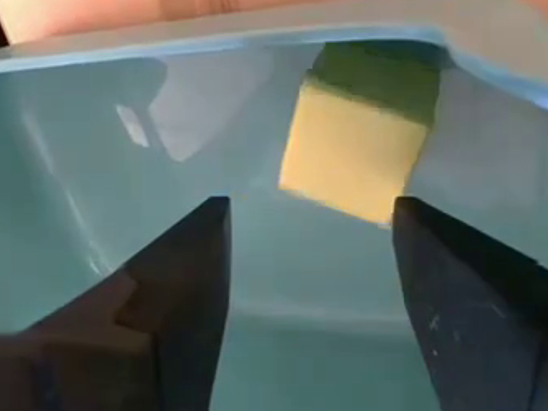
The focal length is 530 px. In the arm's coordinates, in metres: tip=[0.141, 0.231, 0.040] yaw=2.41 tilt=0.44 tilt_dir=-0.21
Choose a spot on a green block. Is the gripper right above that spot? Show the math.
Green block: pixel (355, 153)
Spot straight below the gripper: (344, 174)
Gap right in the picture ≈ 0.002 m
Gap up in the picture ≈ 0.006 m
Picture right, in the arm's axes = (cos(yaw), sin(yaw)) = (cos(2.41), sin(2.41)) = (-0.744, 0.668)
Picture up, in the arm's axes = (-sin(yaw), cos(yaw)) = (-0.668, -0.744)
Move = gap right × picture right + gap up × picture up = 0.002 × (-0.744, 0.668) + 0.006 × (-0.668, -0.744) = (-0.005, -0.003) m
Target = tip + move = (0.141, 0.231) + (-0.005, -0.003) = (0.136, 0.228) m
Length of the move = √((-0.005)² + (-0.003)²) = 0.006 m
Lined up (within 0.02 m)? 0.006 < 0.02, so yes
